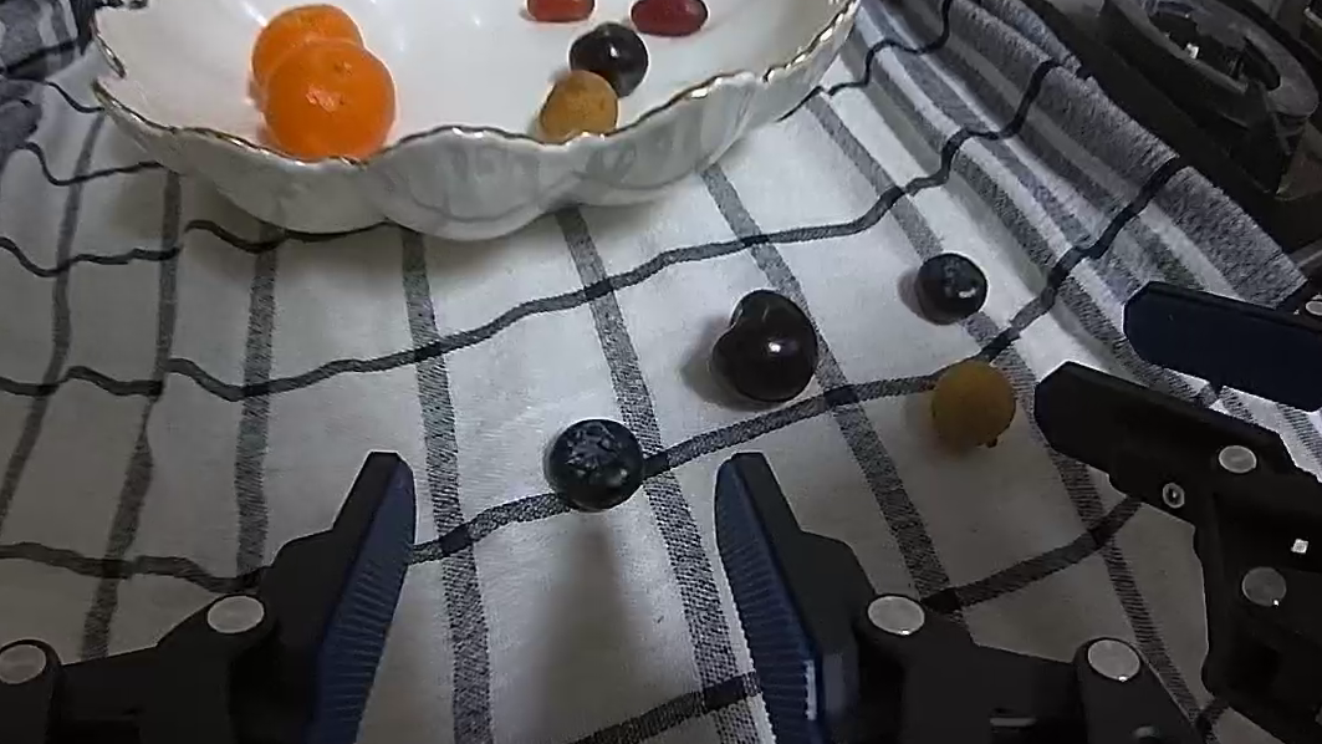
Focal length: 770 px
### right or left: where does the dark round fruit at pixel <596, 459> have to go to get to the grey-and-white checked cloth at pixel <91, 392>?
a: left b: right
a

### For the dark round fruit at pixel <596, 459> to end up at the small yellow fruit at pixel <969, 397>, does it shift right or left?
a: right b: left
a

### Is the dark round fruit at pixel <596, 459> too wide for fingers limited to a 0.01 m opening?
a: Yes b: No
a

